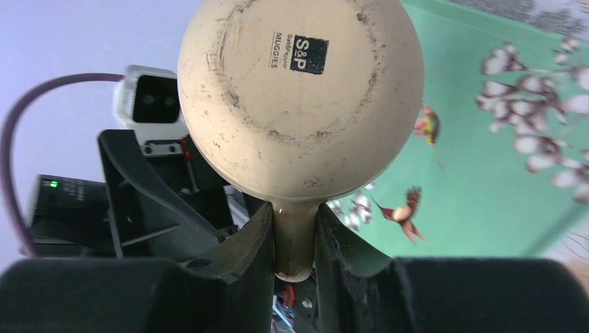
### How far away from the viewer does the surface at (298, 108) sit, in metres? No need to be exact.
Approx. 0.09 m

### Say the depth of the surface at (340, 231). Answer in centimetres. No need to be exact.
Approx. 10 cm

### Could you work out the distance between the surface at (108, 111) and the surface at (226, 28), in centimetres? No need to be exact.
Approx. 60 cm

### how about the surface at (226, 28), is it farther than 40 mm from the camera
Yes

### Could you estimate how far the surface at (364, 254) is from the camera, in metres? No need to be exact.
Approx. 0.08 m

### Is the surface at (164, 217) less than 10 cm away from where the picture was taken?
No

